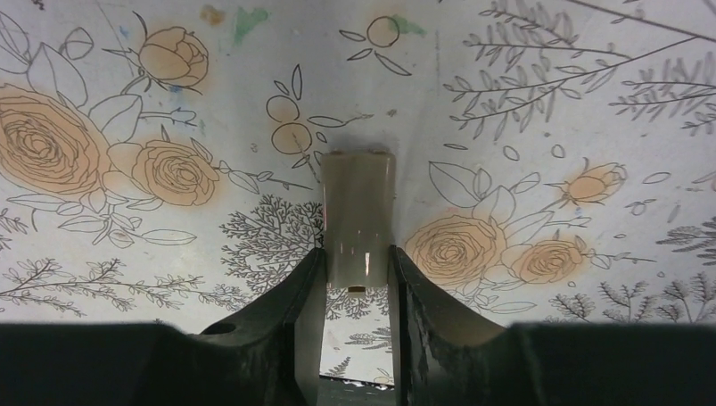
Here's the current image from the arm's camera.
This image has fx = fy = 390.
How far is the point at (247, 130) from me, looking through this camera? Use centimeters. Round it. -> 12 centimeters
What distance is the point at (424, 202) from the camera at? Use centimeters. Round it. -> 14 centimeters
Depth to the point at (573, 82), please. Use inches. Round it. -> 4 inches
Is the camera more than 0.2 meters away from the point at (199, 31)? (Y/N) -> N
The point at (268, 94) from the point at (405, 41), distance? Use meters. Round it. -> 0.04 meters
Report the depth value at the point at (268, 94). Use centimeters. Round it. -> 11 centimeters
